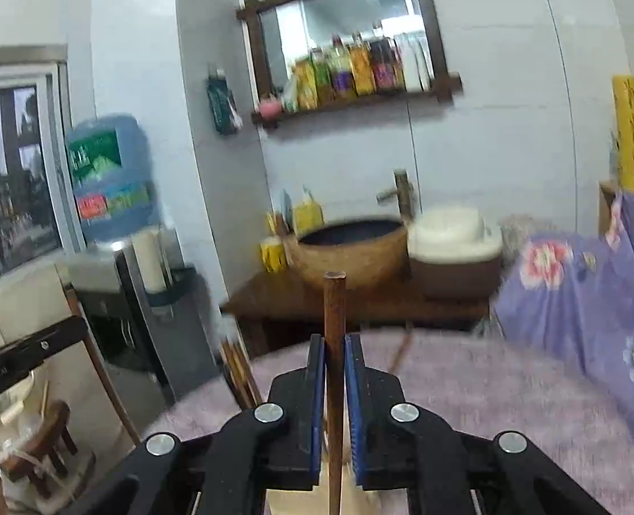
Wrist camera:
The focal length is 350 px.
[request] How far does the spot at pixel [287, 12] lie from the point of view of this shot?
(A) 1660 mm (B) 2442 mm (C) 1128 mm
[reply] C
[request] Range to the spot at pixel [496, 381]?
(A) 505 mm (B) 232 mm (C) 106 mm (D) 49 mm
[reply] A
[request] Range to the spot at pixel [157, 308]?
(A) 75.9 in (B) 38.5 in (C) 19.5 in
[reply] B
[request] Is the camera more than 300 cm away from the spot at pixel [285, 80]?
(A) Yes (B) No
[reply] B
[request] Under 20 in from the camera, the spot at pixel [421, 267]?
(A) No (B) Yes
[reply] A
